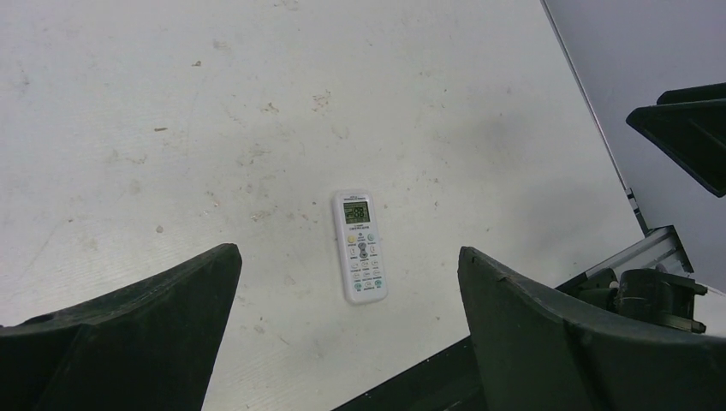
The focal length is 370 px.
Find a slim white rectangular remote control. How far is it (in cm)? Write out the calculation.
Pixel: (356, 227)
Opposite edges: (352, 190), (367, 302)
Span in the image = √((367 - 352)² + (302 - 190)²) = 113 px
Physical span ≈ 13.5 cm
Distance from the camera = focal length × physical span / span in the image = 370 × 13.5 / 113 = 44.2 cm
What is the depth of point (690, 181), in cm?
64.6
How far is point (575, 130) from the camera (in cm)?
66.0
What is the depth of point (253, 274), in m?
0.40
